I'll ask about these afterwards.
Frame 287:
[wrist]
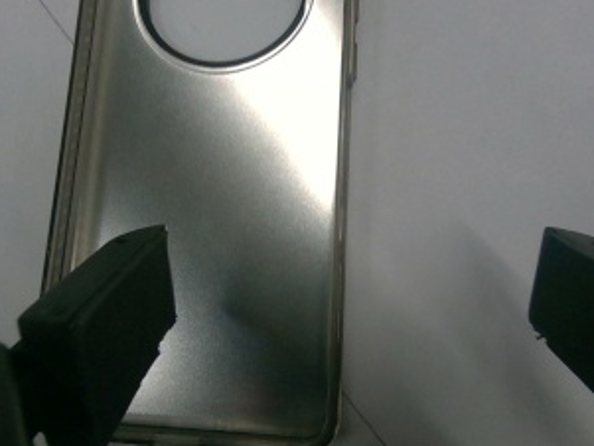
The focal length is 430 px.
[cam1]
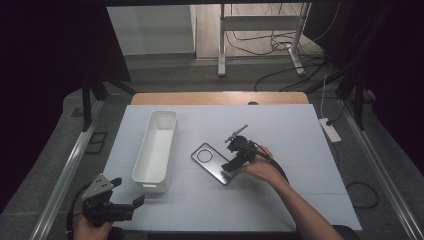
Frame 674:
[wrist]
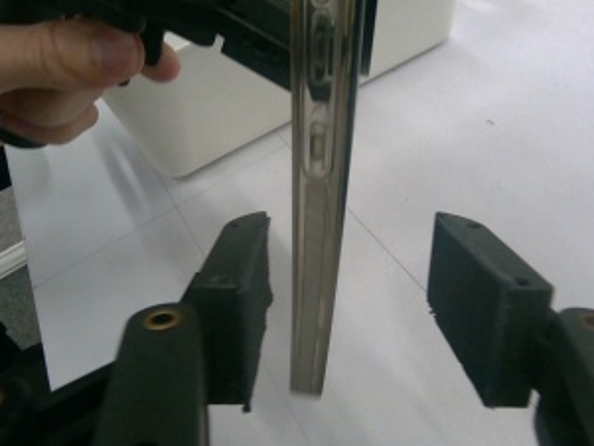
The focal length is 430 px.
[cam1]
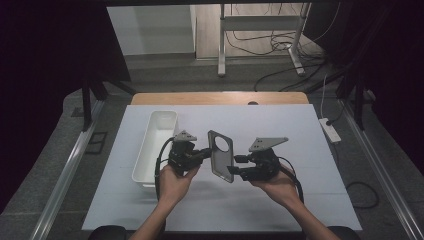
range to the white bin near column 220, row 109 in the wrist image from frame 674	11.2 in
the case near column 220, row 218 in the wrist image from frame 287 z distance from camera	4.7 in
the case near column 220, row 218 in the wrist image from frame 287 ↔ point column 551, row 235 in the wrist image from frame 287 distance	3.2 in
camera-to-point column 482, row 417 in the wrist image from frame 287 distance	4.1 in
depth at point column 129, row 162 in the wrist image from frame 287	5.0 in
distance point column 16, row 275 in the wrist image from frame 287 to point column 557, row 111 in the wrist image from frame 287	6.2 in
